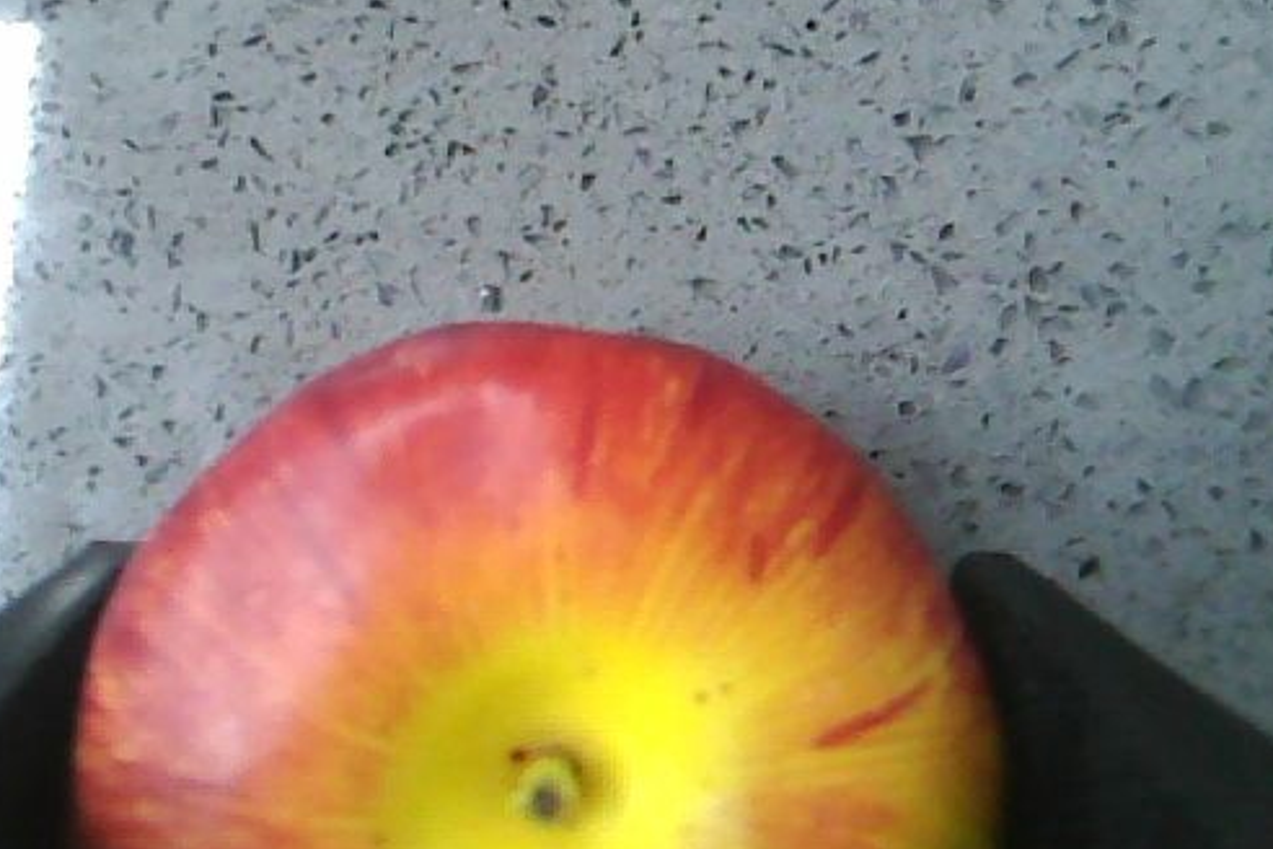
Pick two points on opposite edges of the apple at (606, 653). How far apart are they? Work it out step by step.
Physical size ≈ 6.6 cm
Edges: (91, 653), (974, 653)
Size in pixels = 974 - 91 = 883 px
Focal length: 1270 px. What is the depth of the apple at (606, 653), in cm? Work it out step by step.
Depth = focal length × physical size / size in pixels = 1270 × 6.6 / 883 = 9.5 cm
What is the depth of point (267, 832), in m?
0.087
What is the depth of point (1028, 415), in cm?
15.4
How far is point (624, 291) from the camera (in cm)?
15.5
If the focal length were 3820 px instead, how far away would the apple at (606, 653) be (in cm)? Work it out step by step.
Depth = focal length × physical size / size in pixels = 3820 × 6.6 / 883 = 28.6 cm
